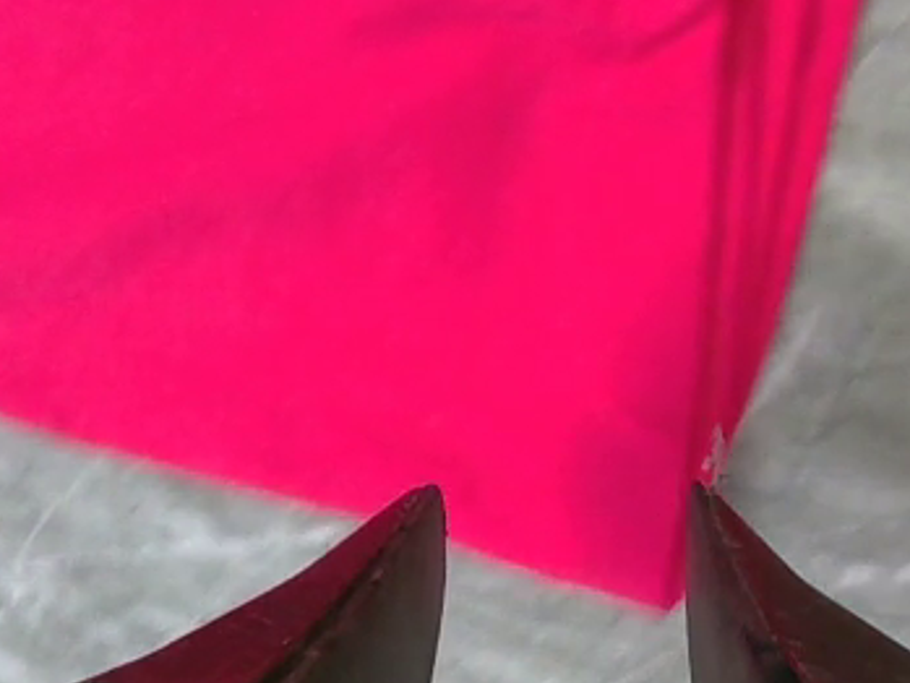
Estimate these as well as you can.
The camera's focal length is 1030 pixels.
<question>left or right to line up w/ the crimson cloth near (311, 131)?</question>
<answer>That's left.</answer>
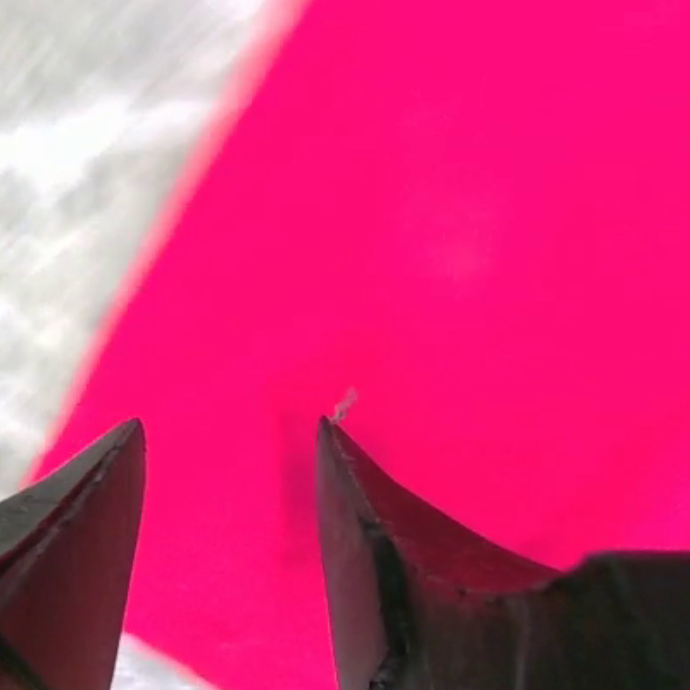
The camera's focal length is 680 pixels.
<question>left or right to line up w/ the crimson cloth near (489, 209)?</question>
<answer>That's right.</answer>
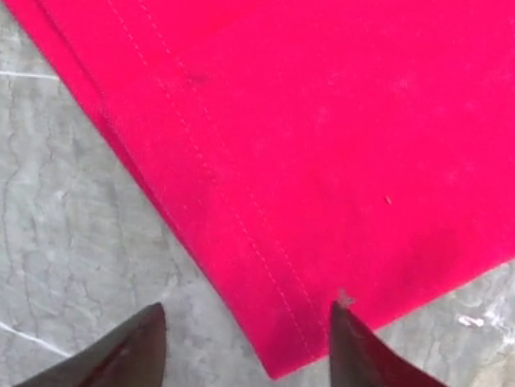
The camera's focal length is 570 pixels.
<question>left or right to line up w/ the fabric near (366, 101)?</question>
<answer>That's right.</answer>
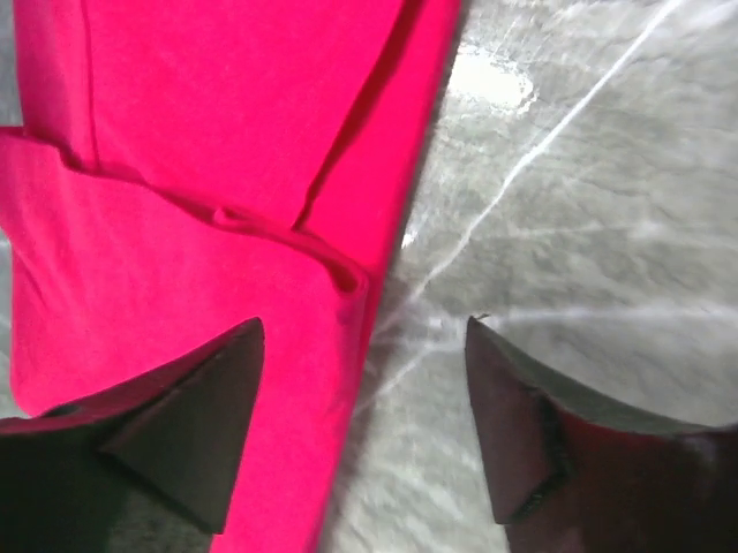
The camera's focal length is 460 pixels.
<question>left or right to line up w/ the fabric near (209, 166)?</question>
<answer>That's left.</answer>
